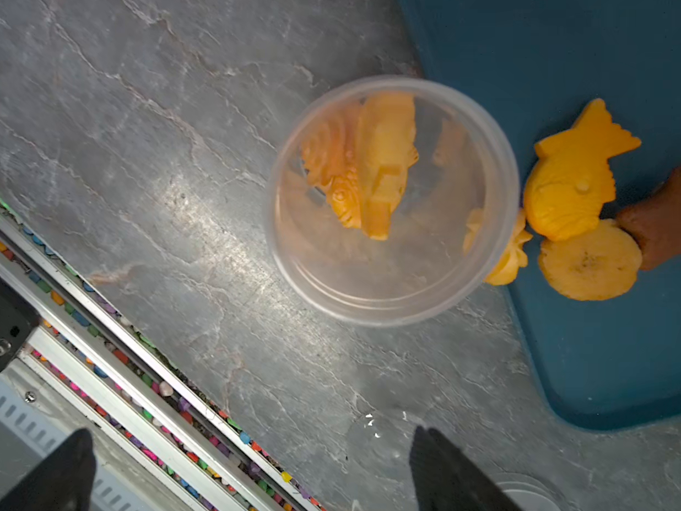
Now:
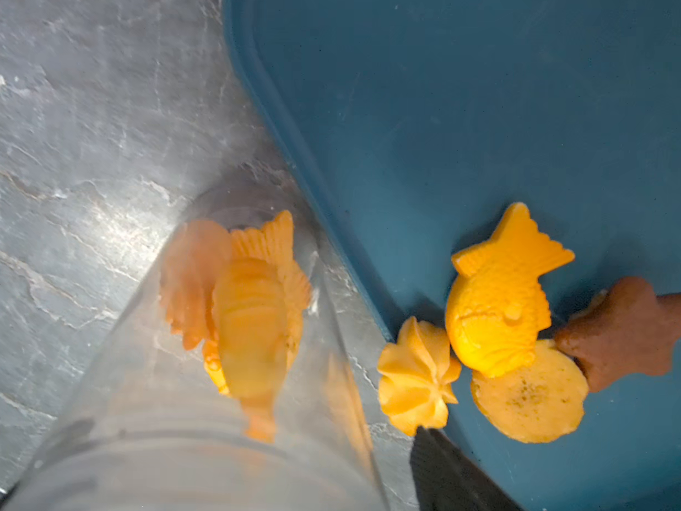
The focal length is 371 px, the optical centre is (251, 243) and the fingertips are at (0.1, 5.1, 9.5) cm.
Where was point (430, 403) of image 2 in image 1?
[504, 255]
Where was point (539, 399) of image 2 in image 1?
[598, 267]
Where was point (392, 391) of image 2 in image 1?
[474, 239]
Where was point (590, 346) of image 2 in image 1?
[648, 219]
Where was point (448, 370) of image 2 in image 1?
[522, 232]
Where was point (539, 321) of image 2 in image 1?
[605, 194]
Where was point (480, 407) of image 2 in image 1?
[545, 271]
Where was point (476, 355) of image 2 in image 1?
[548, 217]
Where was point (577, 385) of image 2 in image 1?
[632, 256]
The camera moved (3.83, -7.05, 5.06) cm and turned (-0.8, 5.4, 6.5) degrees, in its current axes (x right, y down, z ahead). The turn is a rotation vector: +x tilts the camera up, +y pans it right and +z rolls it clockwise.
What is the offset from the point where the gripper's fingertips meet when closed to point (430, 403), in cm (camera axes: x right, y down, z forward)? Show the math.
Same point in image 1: (504, 255)
Lens distortion: small
Corrected for the turn = (504, 255) rotated by (0.8, -5.4, -6.5) degrees = (455, 224)
Parallax in y = 224 − 403 = -179 px
Pixels from centre = 224 − 243 = -19 px
Depth = (focal length × move down − pixels from centre × move ahead) ÷ parallax = (371 × (-7.05) − (-19) × 5.06) ÷ (-179) = (-2615.55 − (-96.14)) ÷ (-179) = -2519.41 ÷ (-179) = 14.1 cm
Right of the camera ≈ 6.8 cm
Down from the camera ≈ 5.7 cm
Offset = (right, down, depth) − fingertips = (6.8, 5.7, 14.1) − (0.1, 5.1, 9.5) = (6.7, 0.6, 4.6) cm
Is that point where the fingertips would close? no
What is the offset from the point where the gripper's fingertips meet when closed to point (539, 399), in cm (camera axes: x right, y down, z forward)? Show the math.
Same point in image 1: (598, 267)
Lens distortion: small
Corrected for the turn = (598, 267) rotated by (0.8, -5.4, -6.5) degrees = (538, 226)
Parallax in y = 226 − 399 = -173 px
Pixels from centre = 226 − 243 = -17 px
Depth = (focal length × move down − pixels from centre × move ahead) ÷ parallax = (371 × (-7.05) − (-17) × 5.06) ÷ (-173) = (-2615.55 − (-86.02)) ÷ (-173) = -2529.53 ÷ (-173) = 14.6 cm
Right of the camera ≈ 11.4 cm
Down from the camera ≈ 5.8 cm
Offset = (right, down, depth) − fingertips = (11.4, 5.8, 14.6) − (0.1, 5.1, 9.5) = (11.3, 0.7, 5.1) cm
Is that point where the fingertips would close? no
